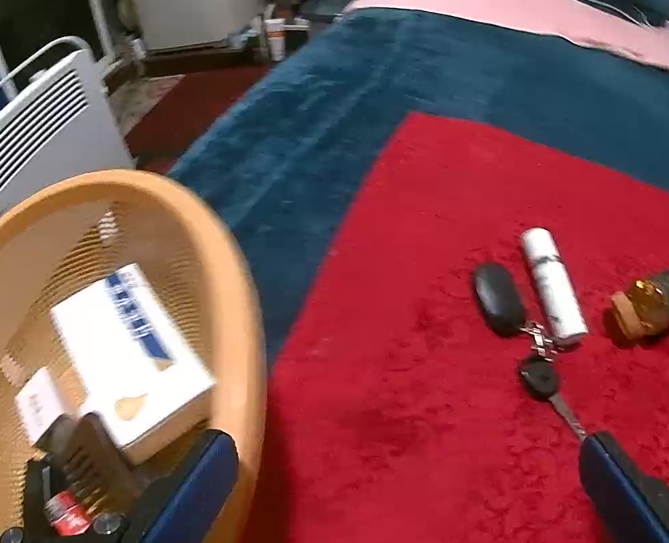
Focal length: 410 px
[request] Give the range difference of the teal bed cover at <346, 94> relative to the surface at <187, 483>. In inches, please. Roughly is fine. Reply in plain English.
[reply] The teal bed cover at <346, 94> is more remote from the camera than the surface at <187, 483> by 14 inches.
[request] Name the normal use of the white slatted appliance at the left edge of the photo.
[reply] Heating a room.
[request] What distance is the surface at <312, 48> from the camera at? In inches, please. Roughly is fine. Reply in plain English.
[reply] The z-distance from the camera to the surface at <312, 48> is 22 inches.
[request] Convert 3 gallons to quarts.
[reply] 12 quarts.
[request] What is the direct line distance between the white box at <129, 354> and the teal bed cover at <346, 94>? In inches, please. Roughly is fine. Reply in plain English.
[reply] A straight line from the white box at <129, 354> to the teal bed cover at <346, 94> would be 14 inches long.
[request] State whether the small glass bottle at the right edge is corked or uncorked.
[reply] The bottle is corked.
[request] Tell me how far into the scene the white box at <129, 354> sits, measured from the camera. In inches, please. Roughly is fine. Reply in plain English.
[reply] The white box at <129, 354> lies at roughly 8 inches from the camera.
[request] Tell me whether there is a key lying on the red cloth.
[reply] Yes, a key is lying on the red cloth.
